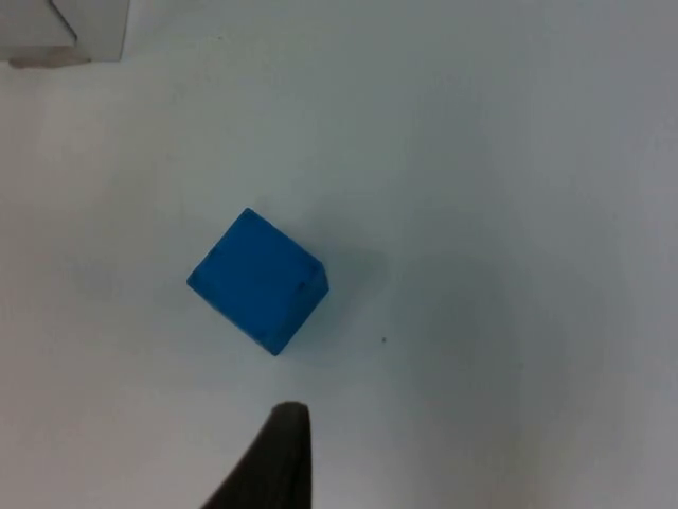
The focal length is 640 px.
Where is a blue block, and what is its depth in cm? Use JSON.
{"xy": [257, 276], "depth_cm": 31.8}
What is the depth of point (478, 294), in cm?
36.4
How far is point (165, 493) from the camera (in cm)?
34.5
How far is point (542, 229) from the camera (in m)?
0.37
